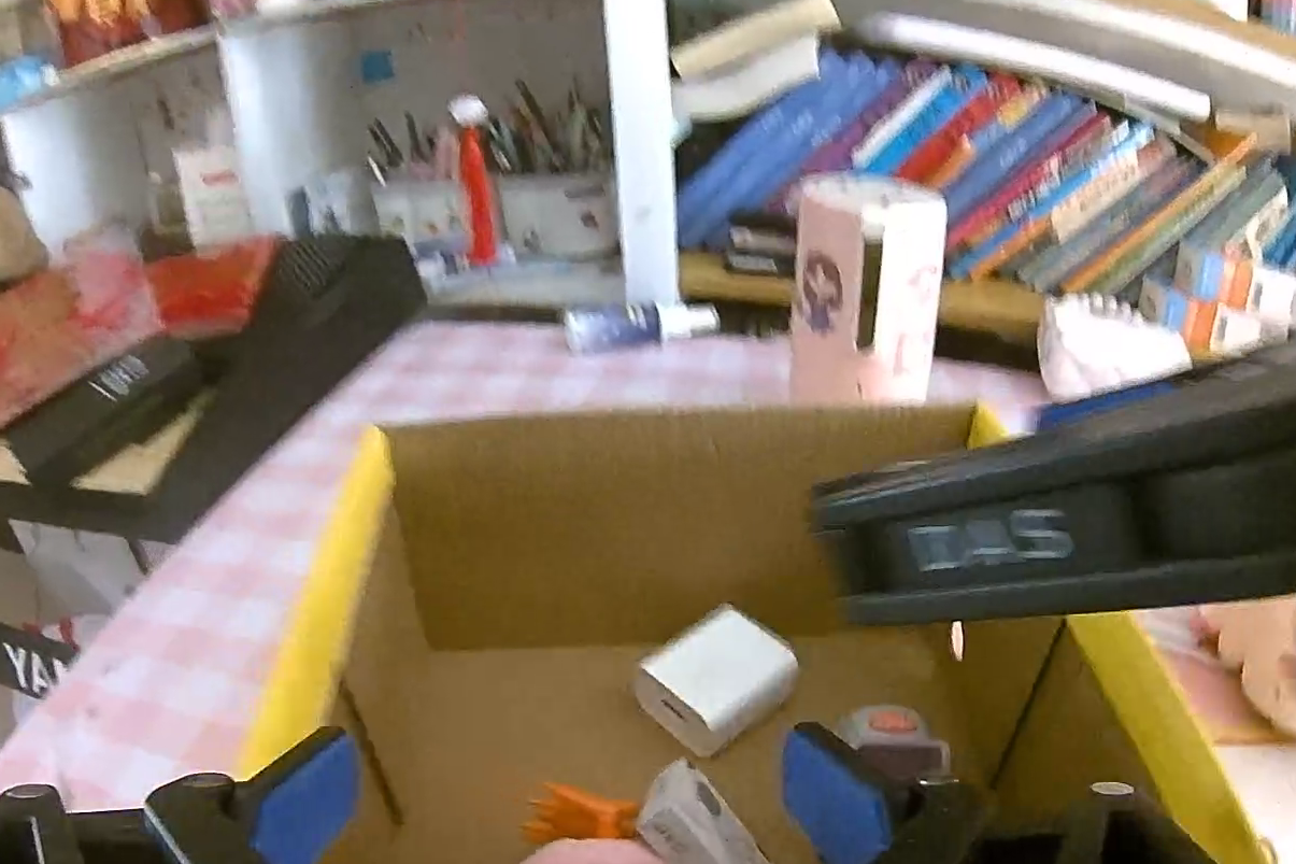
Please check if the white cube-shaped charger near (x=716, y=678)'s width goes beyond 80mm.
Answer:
No.
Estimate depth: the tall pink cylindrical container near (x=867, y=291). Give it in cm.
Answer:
Roughly 37.3cm from the viewpoint.
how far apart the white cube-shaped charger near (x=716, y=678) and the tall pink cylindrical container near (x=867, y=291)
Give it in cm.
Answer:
The distance is about 21.5cm.
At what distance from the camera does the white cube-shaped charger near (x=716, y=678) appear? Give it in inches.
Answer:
Close to 11.8in.
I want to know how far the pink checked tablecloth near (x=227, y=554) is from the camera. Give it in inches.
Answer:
16.9in or so.
